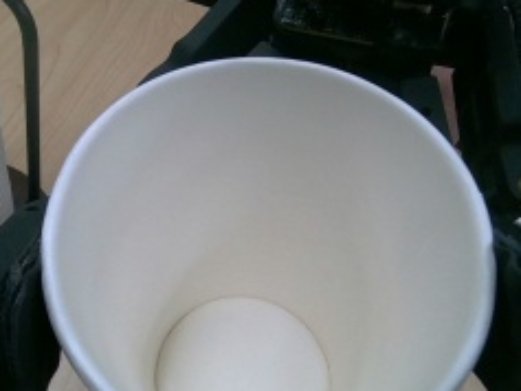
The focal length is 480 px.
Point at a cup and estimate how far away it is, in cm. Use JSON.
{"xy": [251, 284], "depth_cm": 15.1}
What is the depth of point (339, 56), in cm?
14.4
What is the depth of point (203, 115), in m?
0.10
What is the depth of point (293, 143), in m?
0.10
